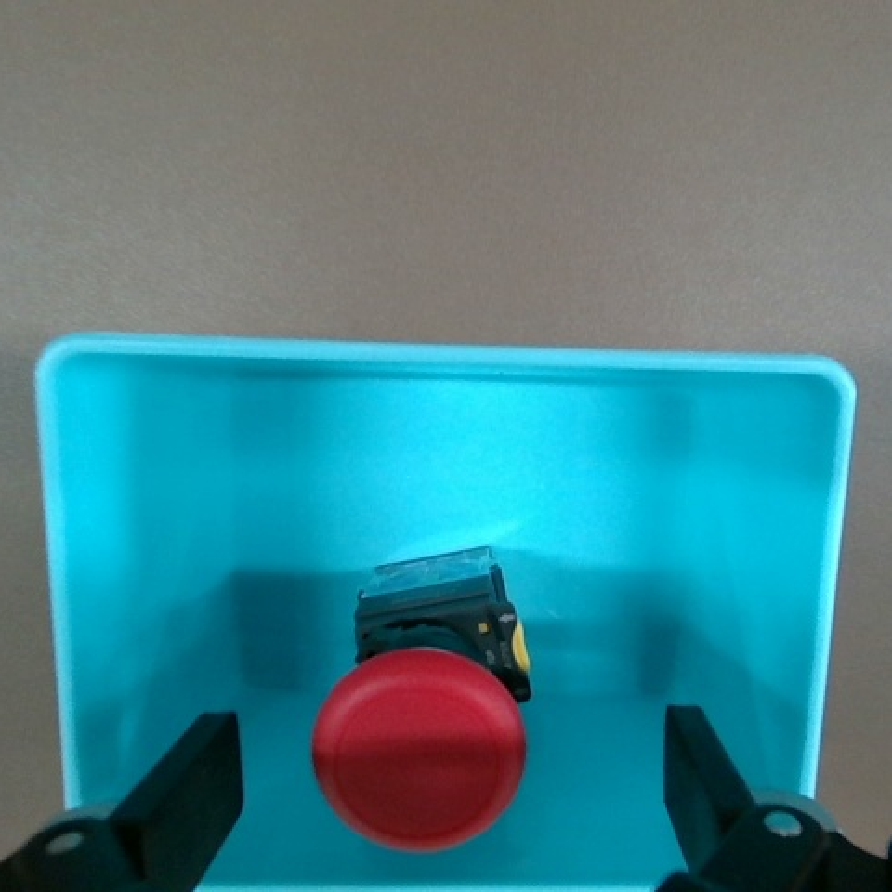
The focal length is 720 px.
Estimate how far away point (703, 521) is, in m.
0.19
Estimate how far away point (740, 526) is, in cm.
16.9
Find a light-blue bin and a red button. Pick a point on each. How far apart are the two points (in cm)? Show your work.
Light-blue bin: at (651, 493), depth ≈ 20.0 cm
Red button: at (419, 733), depth ≈ 12.6 cm
Difference in the image plane ≈ 6.8 cm
Depth difference = 20.0 − 12.6 = 7.4 cm
Total distance = √(difference in the image plane² + depth difference²) = √(6.8² + 7.4²) = 10.0 cm
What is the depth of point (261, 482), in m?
0.20
